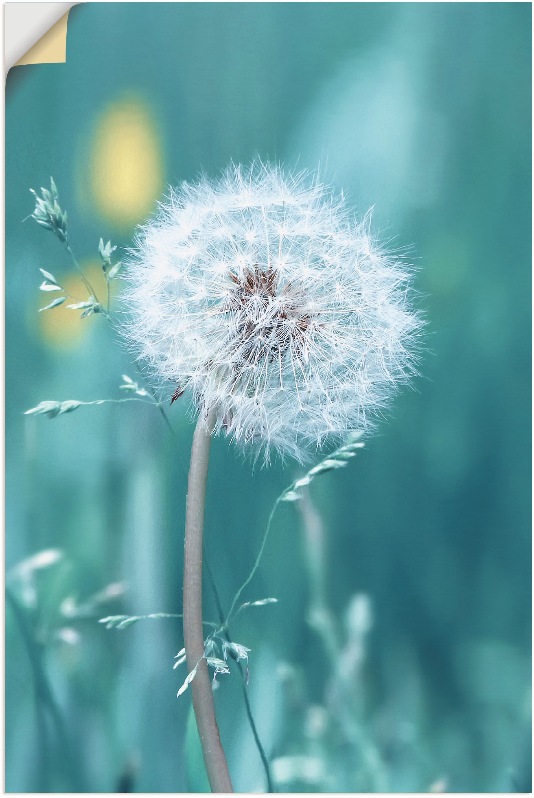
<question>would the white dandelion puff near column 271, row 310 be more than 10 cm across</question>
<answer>no</answer>
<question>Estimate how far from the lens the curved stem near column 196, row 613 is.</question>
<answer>roughly 11.4 cm</answer>
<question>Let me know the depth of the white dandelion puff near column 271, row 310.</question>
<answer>roughly 10.4 cm</answer>
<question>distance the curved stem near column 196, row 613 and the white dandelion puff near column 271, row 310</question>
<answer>roughly 4.9 cm</answer>
